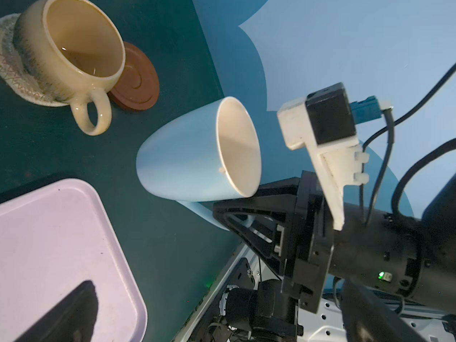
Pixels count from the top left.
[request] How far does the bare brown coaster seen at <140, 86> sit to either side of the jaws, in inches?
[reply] 4.9in to the left.
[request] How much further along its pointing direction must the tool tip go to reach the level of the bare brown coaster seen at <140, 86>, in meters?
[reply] 0.339m.
